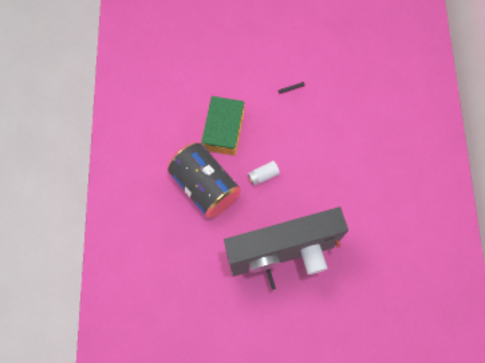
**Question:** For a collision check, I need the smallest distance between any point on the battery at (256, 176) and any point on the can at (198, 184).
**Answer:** 0.03 meters

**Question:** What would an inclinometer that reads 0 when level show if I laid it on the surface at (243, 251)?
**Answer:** 1°

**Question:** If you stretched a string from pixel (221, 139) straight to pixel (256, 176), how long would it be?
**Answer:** 0.09 meters

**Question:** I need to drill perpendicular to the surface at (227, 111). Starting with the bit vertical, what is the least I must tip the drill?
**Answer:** 0°

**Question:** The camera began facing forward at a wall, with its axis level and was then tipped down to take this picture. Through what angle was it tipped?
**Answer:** 71°

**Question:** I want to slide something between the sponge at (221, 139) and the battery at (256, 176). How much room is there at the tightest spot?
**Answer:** 0.04 meters

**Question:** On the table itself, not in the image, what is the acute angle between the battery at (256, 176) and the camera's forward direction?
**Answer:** 64°

